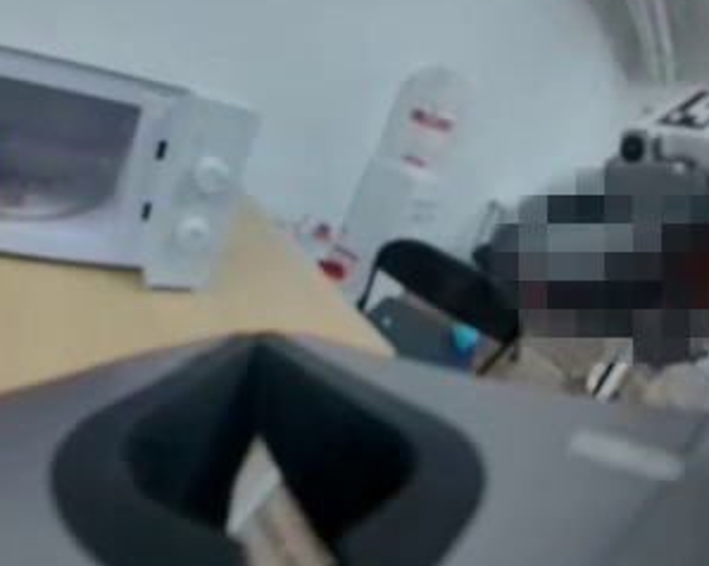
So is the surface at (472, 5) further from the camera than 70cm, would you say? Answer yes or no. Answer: Yes
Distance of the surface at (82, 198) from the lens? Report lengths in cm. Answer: 39.2cm
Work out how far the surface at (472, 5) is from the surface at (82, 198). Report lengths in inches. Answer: 78.8in
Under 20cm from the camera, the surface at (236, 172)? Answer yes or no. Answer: No
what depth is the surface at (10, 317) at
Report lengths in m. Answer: 0.266m
